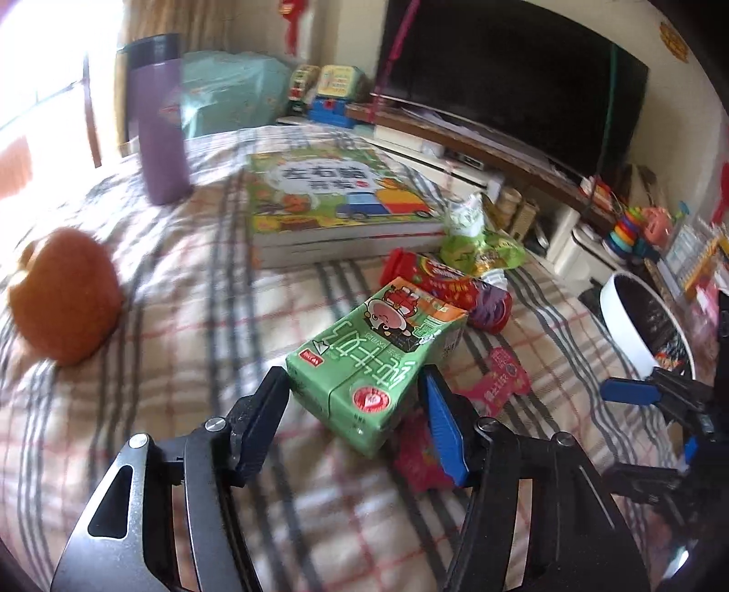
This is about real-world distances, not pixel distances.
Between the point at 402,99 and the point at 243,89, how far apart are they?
0.85 m

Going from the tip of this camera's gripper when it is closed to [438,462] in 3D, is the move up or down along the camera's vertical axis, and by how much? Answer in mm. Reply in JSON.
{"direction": "down", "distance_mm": 39}

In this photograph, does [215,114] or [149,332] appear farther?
[215,114]

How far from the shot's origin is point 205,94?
1.04 meters

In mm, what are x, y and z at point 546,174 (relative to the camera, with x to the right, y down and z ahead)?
(786, -503, 844)

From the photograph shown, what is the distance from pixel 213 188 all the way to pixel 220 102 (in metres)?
1.32

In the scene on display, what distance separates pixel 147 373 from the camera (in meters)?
0.12

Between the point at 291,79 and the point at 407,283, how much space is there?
166.0 cm

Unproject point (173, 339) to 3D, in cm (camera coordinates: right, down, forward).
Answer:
(-10.6, 2.4, 14.3)

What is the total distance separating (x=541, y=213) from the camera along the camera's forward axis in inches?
44.20

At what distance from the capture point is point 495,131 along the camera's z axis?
95.0cm

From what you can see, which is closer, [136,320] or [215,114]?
[136,320]

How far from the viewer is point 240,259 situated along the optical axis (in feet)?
0.64

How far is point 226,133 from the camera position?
0.39m

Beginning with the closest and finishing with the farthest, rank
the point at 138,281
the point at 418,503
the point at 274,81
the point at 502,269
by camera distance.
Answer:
the point at 418,503, the point at 138,281, the point at 502,269, the point at 274,81

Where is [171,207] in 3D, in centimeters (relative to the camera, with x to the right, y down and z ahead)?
(-18.7, -9.6, 23.9)

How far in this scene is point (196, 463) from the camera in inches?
2.19

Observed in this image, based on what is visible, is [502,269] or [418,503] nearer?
[418,503]

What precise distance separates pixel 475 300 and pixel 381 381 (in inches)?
3.89

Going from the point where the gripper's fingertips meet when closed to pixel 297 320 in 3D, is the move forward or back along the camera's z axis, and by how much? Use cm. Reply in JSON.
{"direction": "forward", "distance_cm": 3.8}

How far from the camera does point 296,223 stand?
0.19 meters

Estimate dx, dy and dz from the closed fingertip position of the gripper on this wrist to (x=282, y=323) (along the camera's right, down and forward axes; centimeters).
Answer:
(-4.1, -2.0, 3.5)

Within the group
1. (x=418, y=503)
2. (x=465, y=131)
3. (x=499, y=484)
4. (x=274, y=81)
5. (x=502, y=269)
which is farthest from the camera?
(x=274, y=81)

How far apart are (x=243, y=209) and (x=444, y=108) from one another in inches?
49.01

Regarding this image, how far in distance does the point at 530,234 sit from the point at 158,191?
133.5 centimetres

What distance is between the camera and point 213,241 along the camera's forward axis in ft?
0.67

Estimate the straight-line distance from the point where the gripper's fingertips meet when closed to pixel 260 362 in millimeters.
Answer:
51
